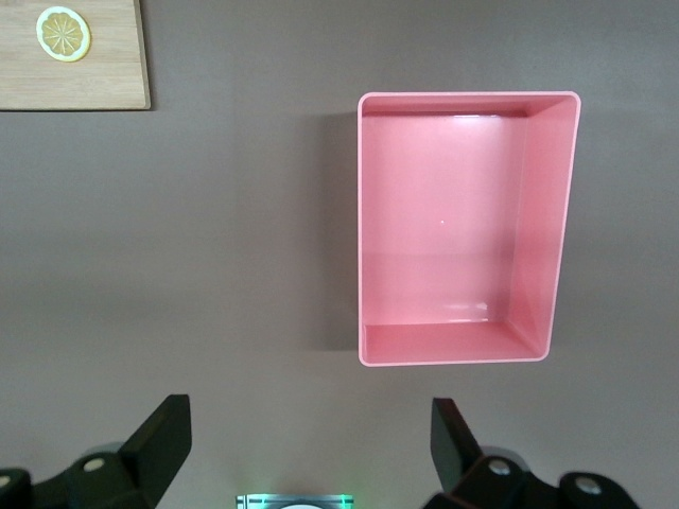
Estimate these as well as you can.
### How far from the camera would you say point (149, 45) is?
50.1 centimeters

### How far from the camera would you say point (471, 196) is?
56.1 centimeters

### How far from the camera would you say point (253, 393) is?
62.7 centimeters

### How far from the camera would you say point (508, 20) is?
50.6 centimeters

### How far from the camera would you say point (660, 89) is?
53.2 centimeters

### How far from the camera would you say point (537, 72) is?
52.3 centimeters

